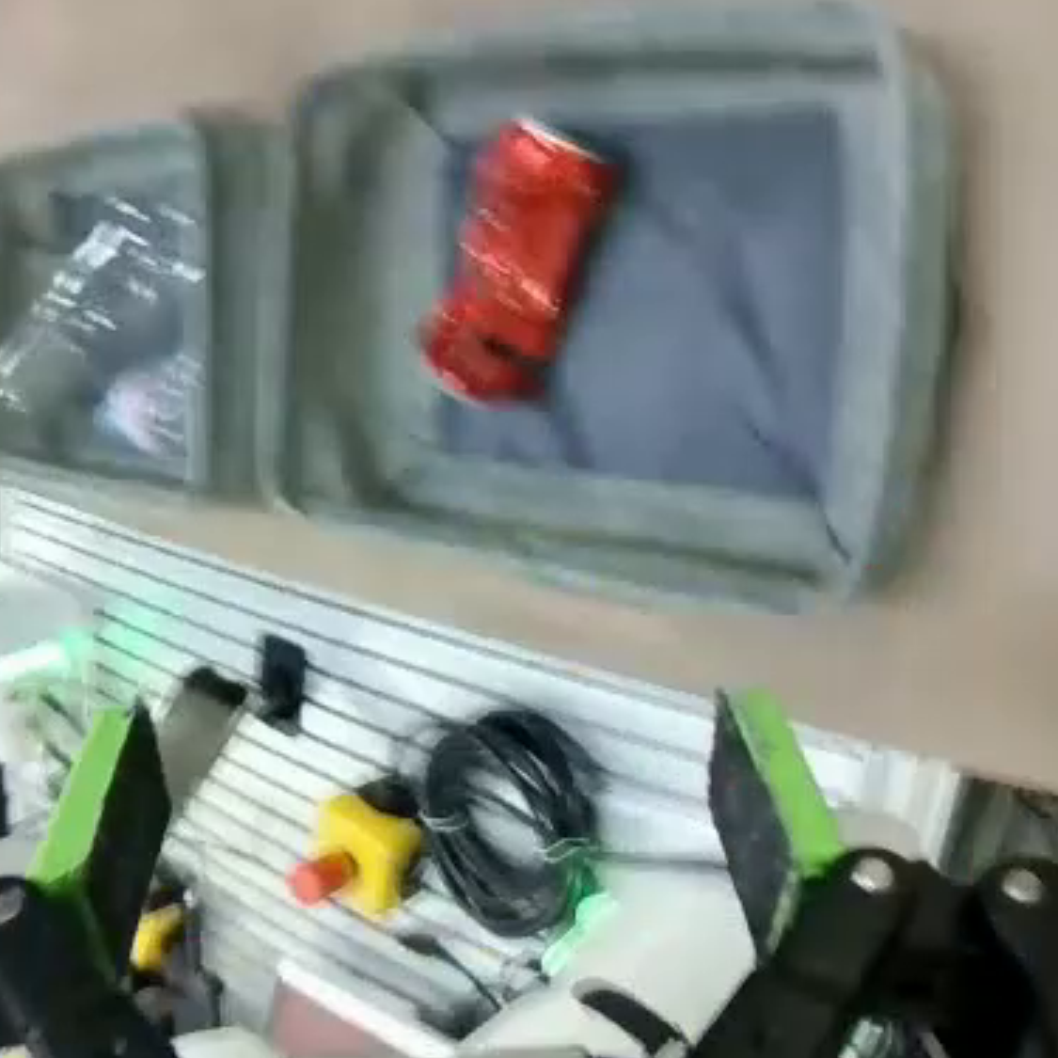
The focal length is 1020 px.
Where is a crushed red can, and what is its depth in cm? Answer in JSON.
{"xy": [543, 187], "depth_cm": 42.0}
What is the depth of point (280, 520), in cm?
62.0
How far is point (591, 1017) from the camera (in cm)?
44.4
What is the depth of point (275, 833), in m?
0.863
